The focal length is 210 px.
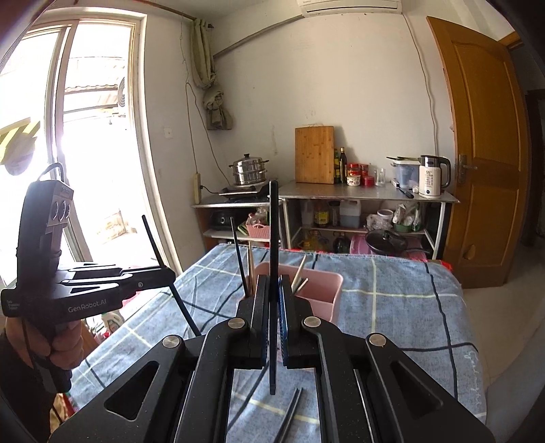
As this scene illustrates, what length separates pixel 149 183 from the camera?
49.42 inches

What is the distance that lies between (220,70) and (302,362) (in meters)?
2.110

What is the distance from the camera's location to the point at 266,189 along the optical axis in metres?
1.451

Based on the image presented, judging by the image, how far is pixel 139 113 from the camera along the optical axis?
3.495 feet

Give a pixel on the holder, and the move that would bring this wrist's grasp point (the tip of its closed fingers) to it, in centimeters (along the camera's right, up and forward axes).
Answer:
[323,290], offset (8.1, -6.0, 18.3)

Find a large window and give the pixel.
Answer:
(68, 136)

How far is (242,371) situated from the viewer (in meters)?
0.291

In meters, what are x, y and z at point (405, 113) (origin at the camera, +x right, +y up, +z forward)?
(0.969, 0.830, 1.117)

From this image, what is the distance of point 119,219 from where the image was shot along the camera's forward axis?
324.5 centimetres

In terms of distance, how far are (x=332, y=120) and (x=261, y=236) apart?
1.006 m

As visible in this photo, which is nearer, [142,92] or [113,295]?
[113,295]

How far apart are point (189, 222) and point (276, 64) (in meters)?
1.468

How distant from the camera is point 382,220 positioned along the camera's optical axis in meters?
1.340

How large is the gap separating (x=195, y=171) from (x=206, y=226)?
46.2 cm

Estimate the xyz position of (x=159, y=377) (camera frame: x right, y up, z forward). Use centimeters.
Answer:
(-3.6, -4.8, 4.8)

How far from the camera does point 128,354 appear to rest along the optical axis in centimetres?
30.9

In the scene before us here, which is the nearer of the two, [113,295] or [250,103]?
[113,295]

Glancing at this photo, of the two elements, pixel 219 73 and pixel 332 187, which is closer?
pixel 332 187

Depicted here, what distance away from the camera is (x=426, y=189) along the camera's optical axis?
0.918 m
